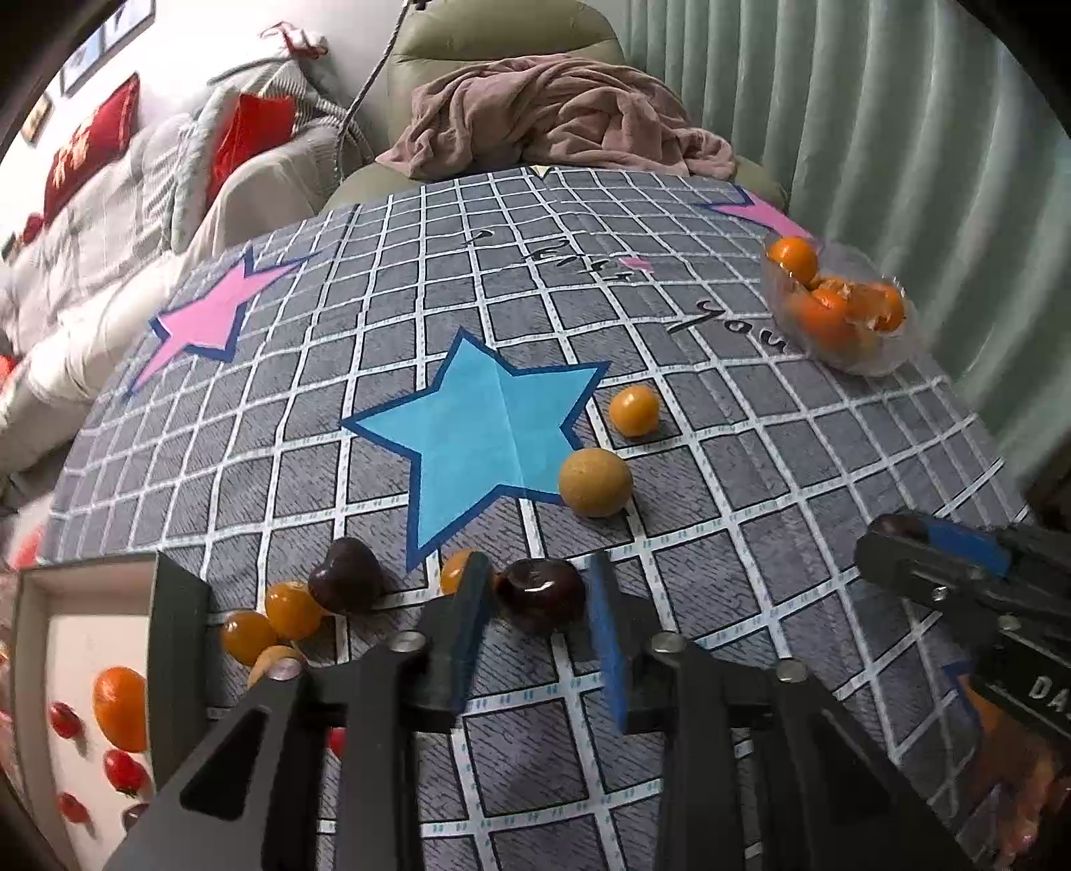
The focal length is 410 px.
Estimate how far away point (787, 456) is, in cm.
17.2
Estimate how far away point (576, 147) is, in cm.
63.6
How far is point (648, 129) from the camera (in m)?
0.606
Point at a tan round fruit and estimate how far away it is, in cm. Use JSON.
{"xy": [593, 479], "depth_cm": 14.5}
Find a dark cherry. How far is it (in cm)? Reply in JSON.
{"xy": [541, 593], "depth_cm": 12.3}
